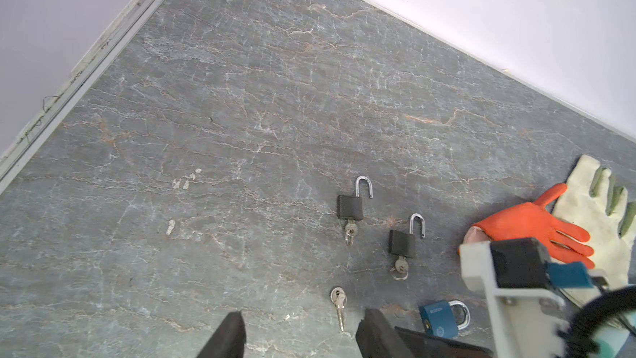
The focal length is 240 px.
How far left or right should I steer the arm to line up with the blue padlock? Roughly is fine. 0.17 m to the right
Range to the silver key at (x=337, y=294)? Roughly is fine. ~0.29 m
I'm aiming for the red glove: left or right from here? right
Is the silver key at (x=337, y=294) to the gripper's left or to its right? right
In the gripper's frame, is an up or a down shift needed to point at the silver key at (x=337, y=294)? down
